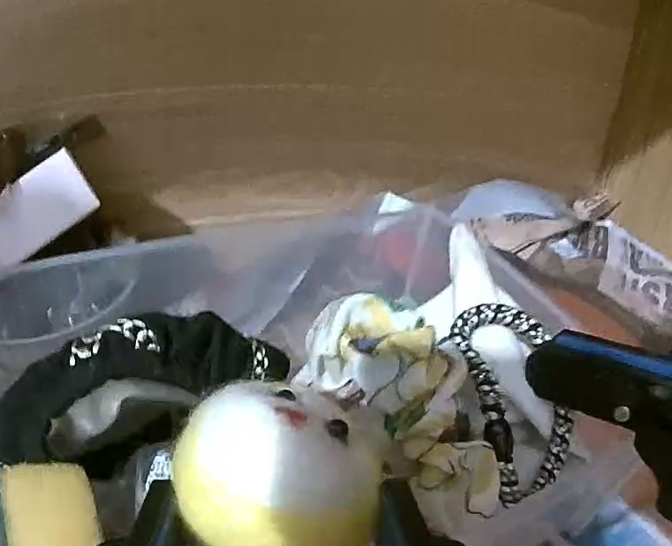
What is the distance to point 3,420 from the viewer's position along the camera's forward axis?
0.123 meters

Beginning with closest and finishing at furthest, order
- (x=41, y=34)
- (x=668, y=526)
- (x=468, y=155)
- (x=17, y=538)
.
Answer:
(x=17, y=538) < (x=668, y=526) < (x=41, y=34) < (x=468, y=155)

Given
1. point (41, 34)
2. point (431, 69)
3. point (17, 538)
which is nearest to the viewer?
point (17, 538)

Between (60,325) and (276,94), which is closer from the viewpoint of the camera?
(60,325)

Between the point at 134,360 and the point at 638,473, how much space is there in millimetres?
257

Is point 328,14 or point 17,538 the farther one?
point 328,14

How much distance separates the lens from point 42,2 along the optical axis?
23.3 cm

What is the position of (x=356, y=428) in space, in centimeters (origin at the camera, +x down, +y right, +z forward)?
(3.4, 0.5, 11.4)

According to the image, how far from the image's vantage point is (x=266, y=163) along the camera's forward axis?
0.346m

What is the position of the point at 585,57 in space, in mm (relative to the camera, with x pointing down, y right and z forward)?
(-187, 211, 399)

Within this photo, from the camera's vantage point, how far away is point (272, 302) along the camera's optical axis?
0.286 m

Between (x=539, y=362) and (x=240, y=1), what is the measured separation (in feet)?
0.815

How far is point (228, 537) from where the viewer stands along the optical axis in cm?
9.1

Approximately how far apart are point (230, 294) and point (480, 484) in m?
0.168

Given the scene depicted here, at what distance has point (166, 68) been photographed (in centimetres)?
28.6

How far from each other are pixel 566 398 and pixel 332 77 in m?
0.251

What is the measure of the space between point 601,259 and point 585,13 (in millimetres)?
223

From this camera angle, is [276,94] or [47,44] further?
[276,94]

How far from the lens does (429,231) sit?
28.3 centimetres

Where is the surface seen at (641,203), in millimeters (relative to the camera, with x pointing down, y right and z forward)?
(-71, 275, 433)

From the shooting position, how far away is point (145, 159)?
0.308 metres

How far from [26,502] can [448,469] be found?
114mm

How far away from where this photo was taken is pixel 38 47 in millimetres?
245
